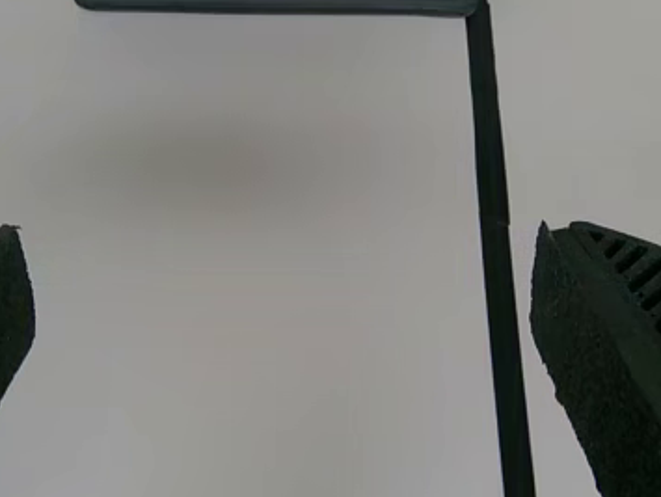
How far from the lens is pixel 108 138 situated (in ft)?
1.60

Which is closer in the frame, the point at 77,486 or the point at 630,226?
the point at 77,486

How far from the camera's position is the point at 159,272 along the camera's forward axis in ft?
1.49

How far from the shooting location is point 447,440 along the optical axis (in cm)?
41.9

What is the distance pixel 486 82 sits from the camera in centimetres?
50.6

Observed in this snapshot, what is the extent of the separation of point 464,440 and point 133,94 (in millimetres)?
312

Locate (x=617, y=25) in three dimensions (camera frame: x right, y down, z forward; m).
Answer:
(0.211, -0.164, 0.524)

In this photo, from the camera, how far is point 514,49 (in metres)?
0.52

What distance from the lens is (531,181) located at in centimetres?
47.8

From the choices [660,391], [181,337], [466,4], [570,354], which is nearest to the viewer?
[660,391]

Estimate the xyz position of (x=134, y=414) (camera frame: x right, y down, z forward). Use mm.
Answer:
(-111, 94, 423)

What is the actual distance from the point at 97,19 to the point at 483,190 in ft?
0.99

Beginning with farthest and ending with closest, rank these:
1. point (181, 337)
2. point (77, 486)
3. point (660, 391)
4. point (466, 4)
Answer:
point (466, 4) > point (181, 337) > point (77, 486) > point (660, 391)

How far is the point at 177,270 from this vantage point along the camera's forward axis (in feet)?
1.49

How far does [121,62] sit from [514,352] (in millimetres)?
329

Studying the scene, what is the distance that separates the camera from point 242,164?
0.48 metres

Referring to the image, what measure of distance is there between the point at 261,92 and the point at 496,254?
19.3cm

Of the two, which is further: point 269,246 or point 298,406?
point 269,246

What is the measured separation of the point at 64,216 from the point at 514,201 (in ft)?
0.95

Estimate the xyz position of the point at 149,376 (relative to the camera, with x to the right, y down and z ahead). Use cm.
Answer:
(-10.5, 7.4, 43.1)

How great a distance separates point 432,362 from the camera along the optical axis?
1.427ft

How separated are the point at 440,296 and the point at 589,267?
352mm

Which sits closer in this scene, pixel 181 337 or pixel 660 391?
pixel 660 391
